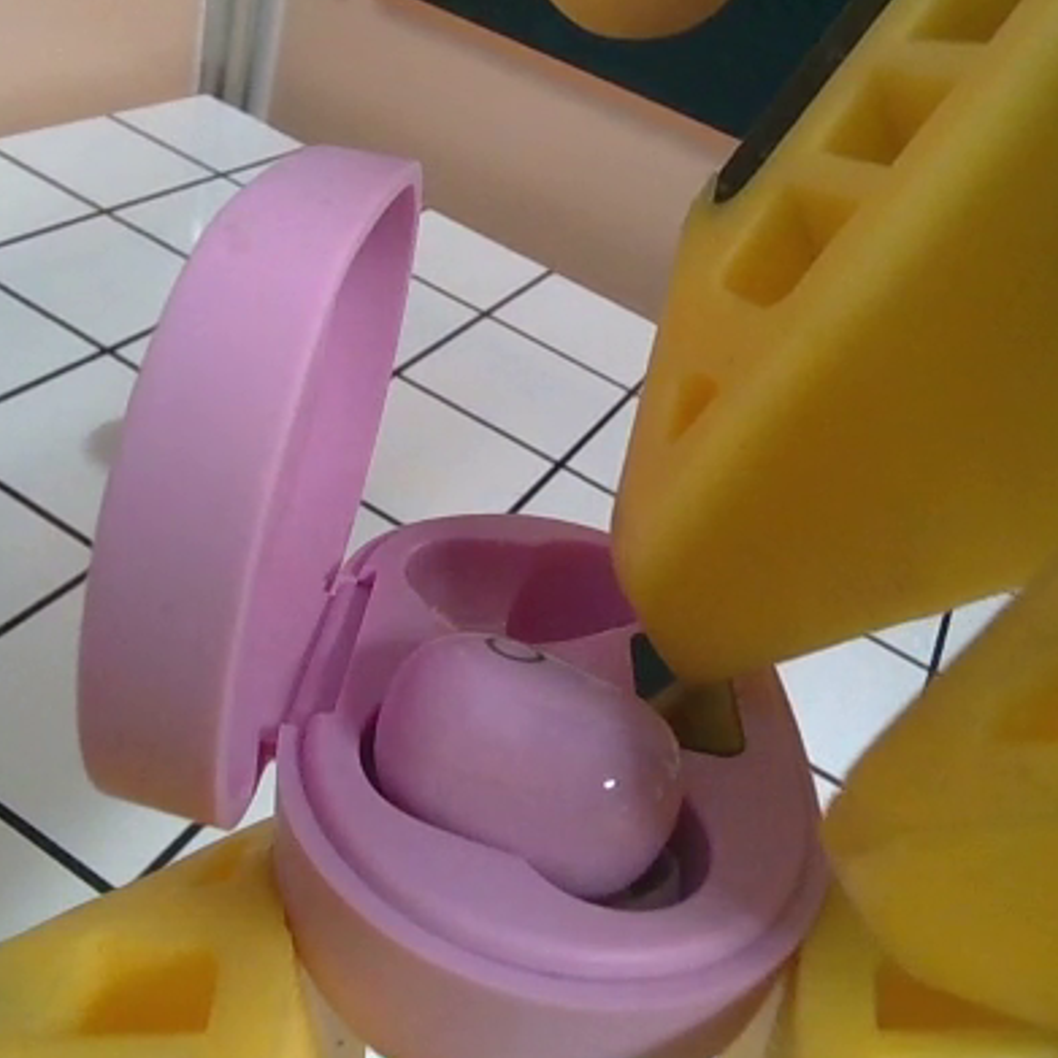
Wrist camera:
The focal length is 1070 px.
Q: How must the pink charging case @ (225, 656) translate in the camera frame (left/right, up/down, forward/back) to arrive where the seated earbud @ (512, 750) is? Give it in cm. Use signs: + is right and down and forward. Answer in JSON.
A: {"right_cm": 1.7, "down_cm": 0.7, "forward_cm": 0.4}
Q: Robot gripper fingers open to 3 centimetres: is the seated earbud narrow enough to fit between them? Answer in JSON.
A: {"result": true}
